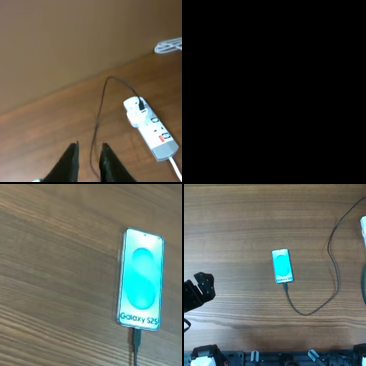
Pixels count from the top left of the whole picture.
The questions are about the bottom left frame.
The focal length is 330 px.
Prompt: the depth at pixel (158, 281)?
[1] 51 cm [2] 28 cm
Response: [1]

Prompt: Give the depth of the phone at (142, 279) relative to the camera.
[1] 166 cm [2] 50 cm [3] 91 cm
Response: [2]

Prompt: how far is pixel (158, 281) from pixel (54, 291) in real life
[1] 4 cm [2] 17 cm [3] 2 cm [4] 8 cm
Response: [2]

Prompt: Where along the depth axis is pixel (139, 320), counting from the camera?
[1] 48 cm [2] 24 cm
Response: [1]

